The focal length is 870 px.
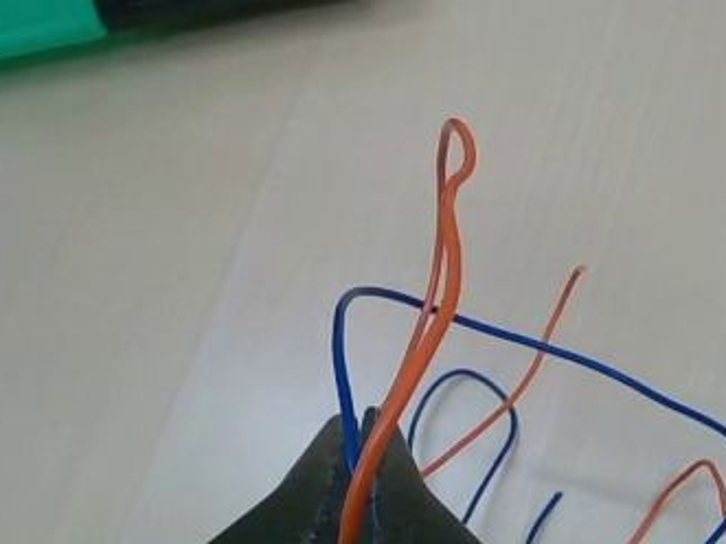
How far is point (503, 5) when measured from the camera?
13.83 inches

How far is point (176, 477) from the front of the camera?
311 millimetres

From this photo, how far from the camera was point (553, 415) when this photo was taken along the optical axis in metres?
0.282

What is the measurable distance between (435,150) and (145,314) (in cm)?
12.9

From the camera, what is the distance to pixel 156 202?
361 millimetres

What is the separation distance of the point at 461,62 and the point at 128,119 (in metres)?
0.146

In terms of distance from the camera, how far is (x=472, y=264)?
31.1 centimetres

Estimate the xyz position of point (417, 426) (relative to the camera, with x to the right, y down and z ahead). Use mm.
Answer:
(19, 53, 293)

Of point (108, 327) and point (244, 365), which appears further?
point (108, 327)

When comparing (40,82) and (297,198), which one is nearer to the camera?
(297,198)

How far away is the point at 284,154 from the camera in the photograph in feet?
1.157

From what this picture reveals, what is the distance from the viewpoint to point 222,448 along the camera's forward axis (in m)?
0.311

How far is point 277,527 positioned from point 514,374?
0.208 m

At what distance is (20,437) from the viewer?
336 millimetres

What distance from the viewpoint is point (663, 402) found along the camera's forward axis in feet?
0.900

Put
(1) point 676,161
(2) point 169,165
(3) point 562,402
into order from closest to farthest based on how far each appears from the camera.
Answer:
(3) point 562,402, (1) point 676,161, (2) point 169,165

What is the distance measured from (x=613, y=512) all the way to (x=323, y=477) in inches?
7.22

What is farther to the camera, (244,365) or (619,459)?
(244,365)

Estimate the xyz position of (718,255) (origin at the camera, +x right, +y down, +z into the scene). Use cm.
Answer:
(12.0, -0.5, 28.8)

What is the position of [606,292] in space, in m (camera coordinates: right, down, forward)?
(0.083, 0.007, 0.294)

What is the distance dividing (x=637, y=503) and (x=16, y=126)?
0.310 meters

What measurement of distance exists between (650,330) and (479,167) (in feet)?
0.290

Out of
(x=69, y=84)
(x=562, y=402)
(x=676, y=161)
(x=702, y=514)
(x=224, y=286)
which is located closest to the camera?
(x=702, y=514)
